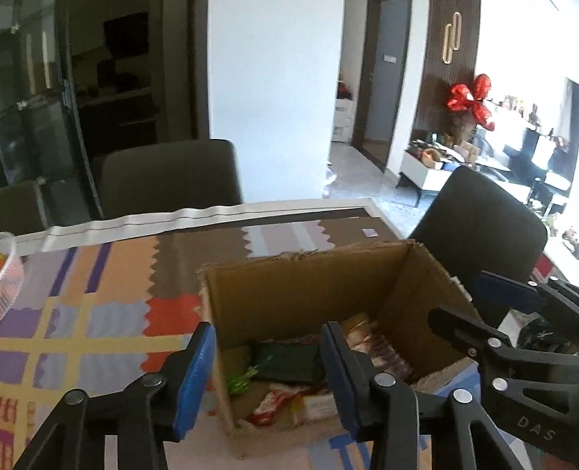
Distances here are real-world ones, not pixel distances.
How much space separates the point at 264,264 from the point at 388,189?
8.184 ft

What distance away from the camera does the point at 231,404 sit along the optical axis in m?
0.25

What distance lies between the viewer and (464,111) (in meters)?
1.99

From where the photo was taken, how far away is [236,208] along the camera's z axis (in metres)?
0.59

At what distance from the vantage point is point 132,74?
246.4 centimetres

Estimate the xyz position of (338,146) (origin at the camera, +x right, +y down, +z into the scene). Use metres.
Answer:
(0.636, -1.141, 3.370)

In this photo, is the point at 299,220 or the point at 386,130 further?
the point at 386,130

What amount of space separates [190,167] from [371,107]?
10.460 feet

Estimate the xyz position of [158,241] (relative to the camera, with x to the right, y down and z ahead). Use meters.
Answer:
(-0.246, 0.010, 0.477)

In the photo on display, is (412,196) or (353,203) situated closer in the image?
(353,203)

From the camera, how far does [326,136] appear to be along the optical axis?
4.403 feet

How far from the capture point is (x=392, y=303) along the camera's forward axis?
331 mm

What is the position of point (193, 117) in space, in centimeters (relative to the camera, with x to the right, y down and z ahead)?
(-44.7, -57.6, 116.8)

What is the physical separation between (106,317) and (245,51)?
3.755 ft

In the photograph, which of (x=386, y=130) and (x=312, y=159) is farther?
(x=386, y=130)

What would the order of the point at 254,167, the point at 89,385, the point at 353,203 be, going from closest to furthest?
the point at 89,385
the point at 353,203
the point at 254,167

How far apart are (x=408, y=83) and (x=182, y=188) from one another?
2.39 m

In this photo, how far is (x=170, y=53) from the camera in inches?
41.42

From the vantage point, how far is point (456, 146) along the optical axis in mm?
2190

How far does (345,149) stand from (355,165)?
0.53 meters

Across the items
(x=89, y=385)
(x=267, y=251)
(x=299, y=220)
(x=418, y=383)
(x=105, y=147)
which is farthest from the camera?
(x=105, y=147)

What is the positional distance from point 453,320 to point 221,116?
124.9cm

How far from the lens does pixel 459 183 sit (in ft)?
2.26
